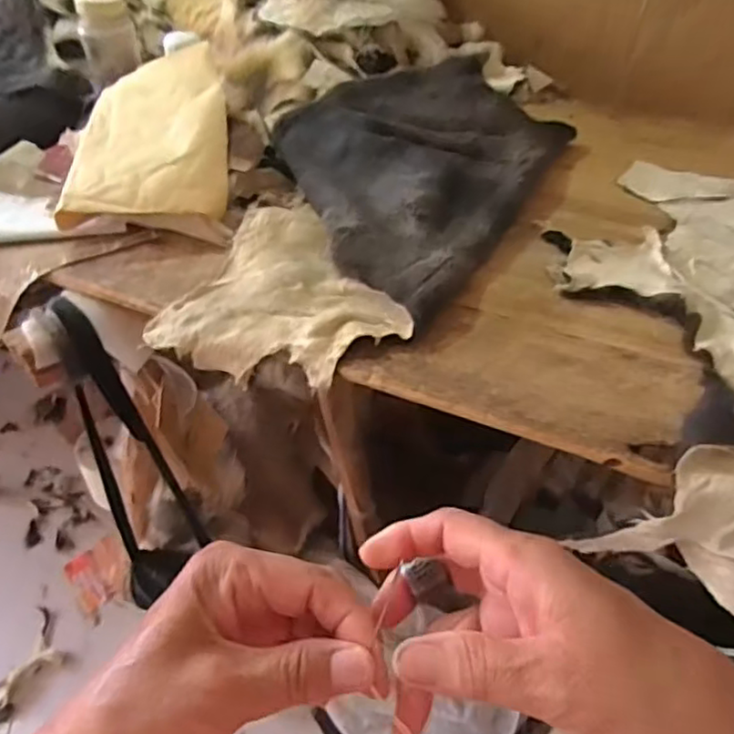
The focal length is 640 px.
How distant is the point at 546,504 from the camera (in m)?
1.352

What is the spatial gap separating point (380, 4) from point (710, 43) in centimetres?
47.1

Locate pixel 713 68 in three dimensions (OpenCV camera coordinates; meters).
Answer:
(0.499, -0.430, 0.918)

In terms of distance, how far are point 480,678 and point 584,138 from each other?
2.894ft

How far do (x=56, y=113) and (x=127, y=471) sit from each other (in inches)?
21.89

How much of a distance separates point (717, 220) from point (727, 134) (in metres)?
0.246

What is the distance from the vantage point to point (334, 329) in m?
0.631

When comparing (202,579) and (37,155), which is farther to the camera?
(37,155)

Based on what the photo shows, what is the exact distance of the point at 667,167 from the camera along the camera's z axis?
34.37 inches

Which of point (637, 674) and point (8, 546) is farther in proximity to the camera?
point (8, 546)

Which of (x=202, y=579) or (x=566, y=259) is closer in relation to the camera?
(x=202, y=579)

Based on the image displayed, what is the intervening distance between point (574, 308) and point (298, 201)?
35.8 cm

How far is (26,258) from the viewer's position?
742mm

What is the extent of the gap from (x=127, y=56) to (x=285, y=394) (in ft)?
1.898

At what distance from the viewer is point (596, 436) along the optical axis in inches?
21.43

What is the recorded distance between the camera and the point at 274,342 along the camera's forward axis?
2.073 ft

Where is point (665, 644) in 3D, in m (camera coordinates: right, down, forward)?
(0.094, 0.088, 0.202)

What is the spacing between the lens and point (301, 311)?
2.146ft

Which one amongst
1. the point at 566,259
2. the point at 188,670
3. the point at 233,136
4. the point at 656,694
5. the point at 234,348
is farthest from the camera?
the point at 233,136

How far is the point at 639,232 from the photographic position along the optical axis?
2.502 feet

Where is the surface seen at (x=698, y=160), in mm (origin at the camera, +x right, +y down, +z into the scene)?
(464, -289, 893)

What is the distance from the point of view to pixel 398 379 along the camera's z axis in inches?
23.69

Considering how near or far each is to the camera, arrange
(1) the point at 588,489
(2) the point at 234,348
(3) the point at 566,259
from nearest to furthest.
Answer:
(2) the point at 234,348 < (3) the point at 566,259 < (1) the point at 588,489
